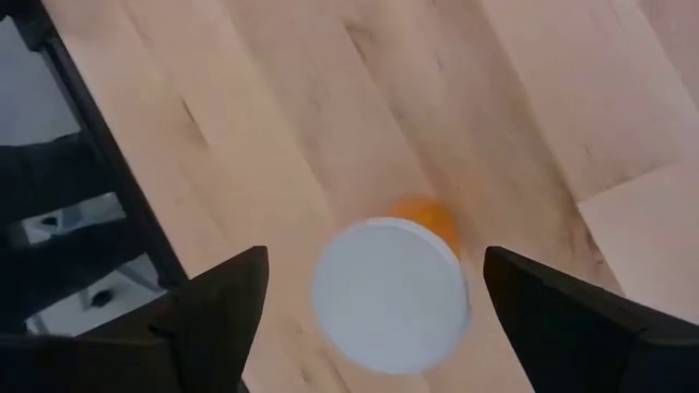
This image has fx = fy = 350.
how much to move the arm left or right and up or down so it lines up with the white cap at (391, 306) Answer: Adjust 0.2 centimetres to the right and 0.6 centimetres down.
Give me the range from the camera to the white cap at (391, 306). Answer: It's 9.7 centimetres away.
